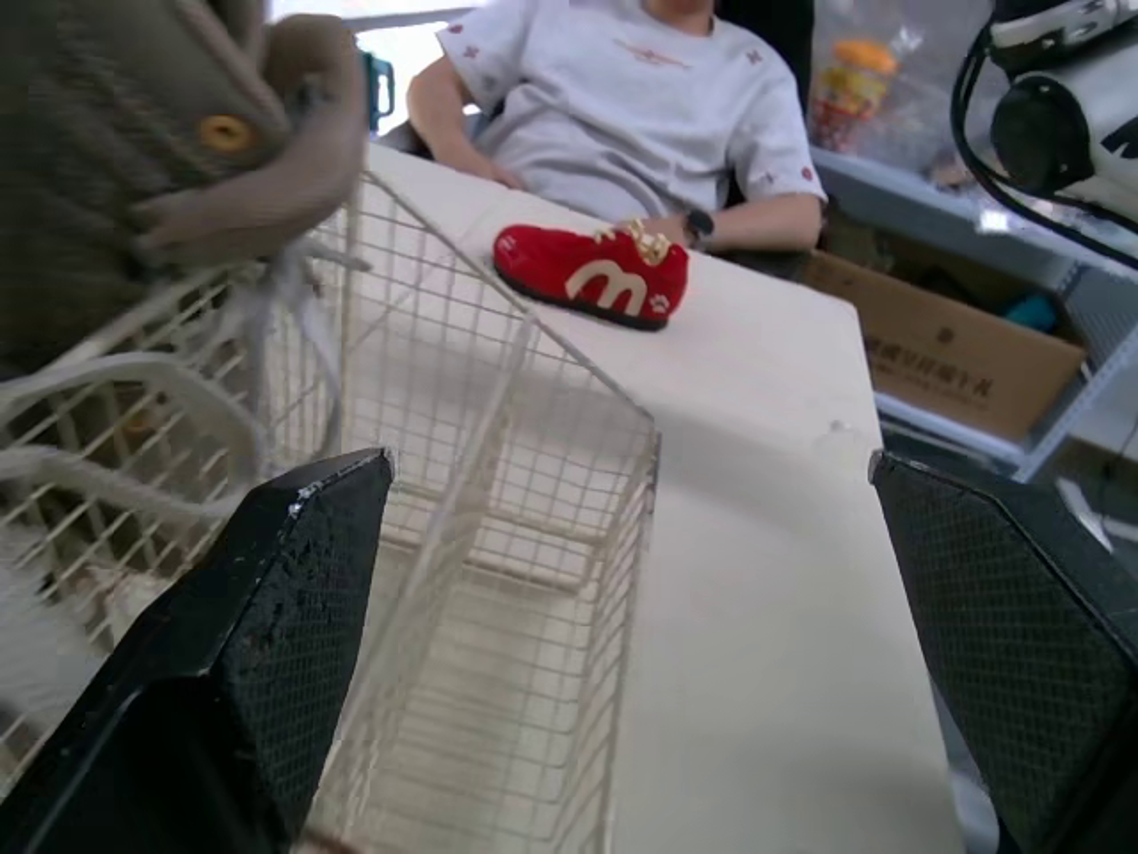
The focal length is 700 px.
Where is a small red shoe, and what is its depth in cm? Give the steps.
Position in the image: (623, 276)
Endpoints: (498, 236), (684, 289)
Size in pixels = √((684 − 498)² + (289 − 236)²) = 193 px
Physical size ≈ 16.2 cm
Distance from the camera = focal length × physical size ÷ size in pixels = 700 × 16.2 ÷ 193 = 58.8 cm
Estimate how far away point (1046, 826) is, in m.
0.062
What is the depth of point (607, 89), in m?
1.061
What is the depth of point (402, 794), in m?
0.262
